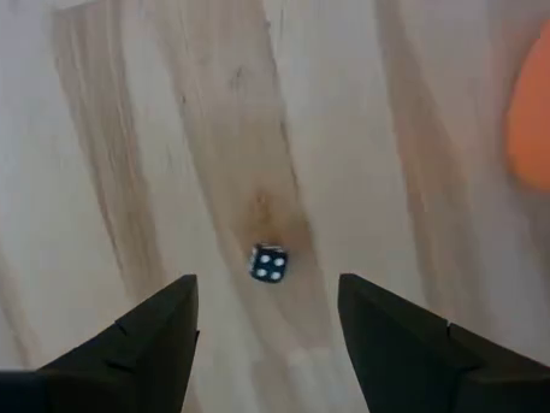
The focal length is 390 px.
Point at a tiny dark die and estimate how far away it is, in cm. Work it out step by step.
Location: (267, 264)
Opposite edges: (266, 282), (271, 245)
Size in the image = √((271 - 266)² + (282 - 245)²) = 37 px
Actual size ≈ 1.5 cm
Distance = focal length × actual size / size in the image = 390 × 1.5 / 37 = 15.8 cm
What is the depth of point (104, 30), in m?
0.15
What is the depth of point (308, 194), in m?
0.17
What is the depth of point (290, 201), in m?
0.17
